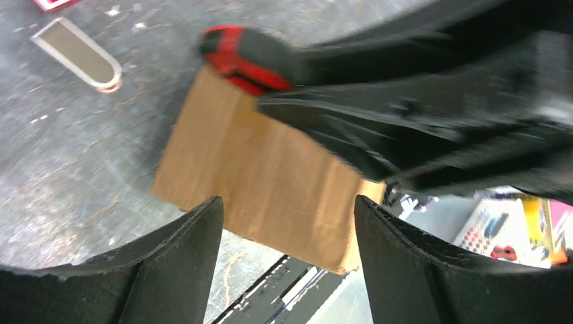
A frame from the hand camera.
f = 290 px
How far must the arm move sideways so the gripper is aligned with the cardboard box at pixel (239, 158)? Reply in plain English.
Taken left-right from the claw, the cardboard box at pixel (239, 158) is located 4.0 centimeters left.
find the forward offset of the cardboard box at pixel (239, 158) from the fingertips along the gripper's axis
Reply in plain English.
The approach-axis offset between the TCP and the cardboard box at pixel (239, 158) is 7.6 centimeters.
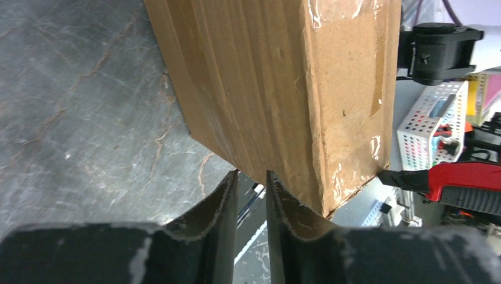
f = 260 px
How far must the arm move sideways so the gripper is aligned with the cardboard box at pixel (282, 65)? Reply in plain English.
Taken left-right from the claw, the cardboard box at pixel (282, 65) is located 1.6 centimeters right.
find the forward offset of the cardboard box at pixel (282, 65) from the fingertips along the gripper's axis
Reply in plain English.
The approach-axis offset between the TCP and the cardboard box at pixel (282, 65) is 2.8 centimeters.
